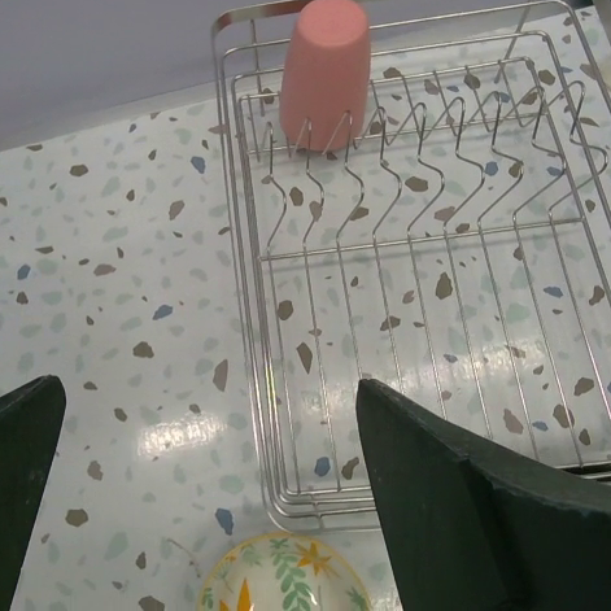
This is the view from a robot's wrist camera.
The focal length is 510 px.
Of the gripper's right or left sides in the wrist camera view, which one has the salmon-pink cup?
right

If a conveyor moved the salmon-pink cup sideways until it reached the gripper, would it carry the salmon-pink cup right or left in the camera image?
left

